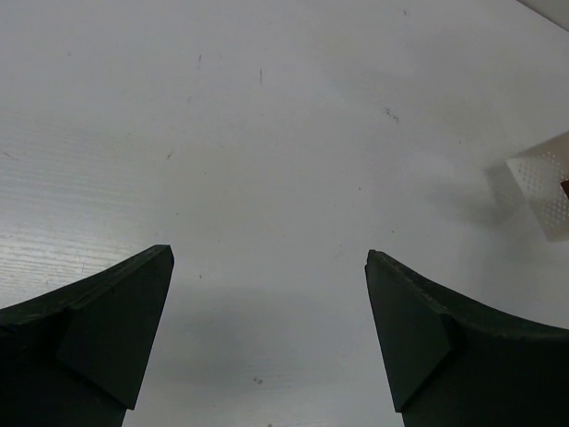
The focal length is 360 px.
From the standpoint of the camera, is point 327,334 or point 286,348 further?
point 327,334

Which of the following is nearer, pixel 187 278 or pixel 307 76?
pixel 187 278

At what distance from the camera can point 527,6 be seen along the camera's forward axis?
670 millimetres

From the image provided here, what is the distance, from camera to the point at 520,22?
634 mm

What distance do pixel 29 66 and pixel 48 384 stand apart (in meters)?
0.302

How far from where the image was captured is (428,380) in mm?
86

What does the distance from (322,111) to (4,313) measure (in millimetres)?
367

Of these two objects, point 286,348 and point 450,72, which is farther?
point 450,72

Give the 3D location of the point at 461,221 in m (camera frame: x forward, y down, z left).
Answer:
(0.468, 0.011, -0.229)

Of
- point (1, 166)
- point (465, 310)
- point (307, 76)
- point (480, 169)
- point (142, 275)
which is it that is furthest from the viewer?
point (480, 169)

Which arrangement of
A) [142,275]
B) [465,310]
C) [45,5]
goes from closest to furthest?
1. [465,310]
2. [142,275]
3. [45,5]

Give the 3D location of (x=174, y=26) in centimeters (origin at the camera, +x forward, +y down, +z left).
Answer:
(34.4, -17.9, 10.5)

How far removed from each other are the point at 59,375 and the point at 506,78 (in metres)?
0.694

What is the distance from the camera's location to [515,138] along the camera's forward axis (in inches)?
21.96

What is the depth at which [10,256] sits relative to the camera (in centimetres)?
25.4

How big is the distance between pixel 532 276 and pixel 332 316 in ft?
1.119

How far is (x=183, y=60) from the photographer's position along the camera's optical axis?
1.121 ft

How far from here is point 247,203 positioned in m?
0.342

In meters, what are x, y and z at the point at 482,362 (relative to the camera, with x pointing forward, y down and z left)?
(0.063, 0.026, -0.035)

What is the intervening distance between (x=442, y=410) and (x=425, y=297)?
0.084 feet

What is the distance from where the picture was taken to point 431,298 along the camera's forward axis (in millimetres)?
91

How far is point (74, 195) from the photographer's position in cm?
27.9

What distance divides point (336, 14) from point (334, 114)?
136 mm
